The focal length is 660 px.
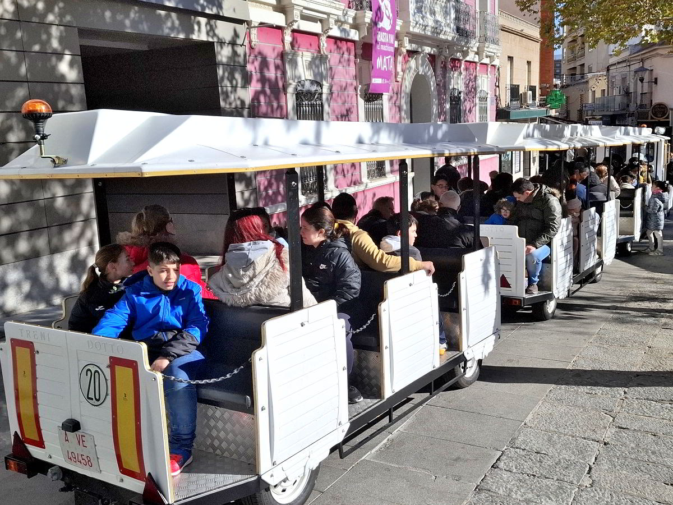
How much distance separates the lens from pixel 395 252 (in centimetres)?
576

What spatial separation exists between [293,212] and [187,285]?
0.80m

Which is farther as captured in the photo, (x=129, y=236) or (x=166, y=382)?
(x=129, y=236)

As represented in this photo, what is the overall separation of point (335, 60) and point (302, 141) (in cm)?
1220

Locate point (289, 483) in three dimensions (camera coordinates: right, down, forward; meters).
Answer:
(-0.29, 1.41, 4.03)

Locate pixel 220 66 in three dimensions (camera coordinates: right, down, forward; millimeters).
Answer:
(-2116, -3381, 12008)

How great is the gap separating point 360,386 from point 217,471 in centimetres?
148

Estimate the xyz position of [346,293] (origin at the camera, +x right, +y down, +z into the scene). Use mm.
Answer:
(72, 302, 4844)

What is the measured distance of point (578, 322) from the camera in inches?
325

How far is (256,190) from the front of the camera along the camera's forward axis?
12859 mm

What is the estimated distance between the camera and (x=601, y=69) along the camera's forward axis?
55.7 metres

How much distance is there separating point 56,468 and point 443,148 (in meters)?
3.69

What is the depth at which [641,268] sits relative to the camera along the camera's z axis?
11570 millimetres

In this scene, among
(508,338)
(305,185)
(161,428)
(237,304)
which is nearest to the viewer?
(161,428)

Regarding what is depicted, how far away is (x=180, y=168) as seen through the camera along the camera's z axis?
10.6ft

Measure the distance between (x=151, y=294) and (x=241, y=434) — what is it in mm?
988

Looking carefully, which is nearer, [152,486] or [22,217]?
[152,486]

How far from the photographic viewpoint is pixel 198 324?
13.3 feet

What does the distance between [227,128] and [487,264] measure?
10.5ft

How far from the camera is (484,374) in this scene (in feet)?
21.5

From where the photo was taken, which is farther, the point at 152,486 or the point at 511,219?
the point at 511,219

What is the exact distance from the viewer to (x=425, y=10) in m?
19.6

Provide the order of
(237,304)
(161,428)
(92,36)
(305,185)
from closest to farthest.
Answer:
(161,428) → (237,304) → (92,36) → (305,185)
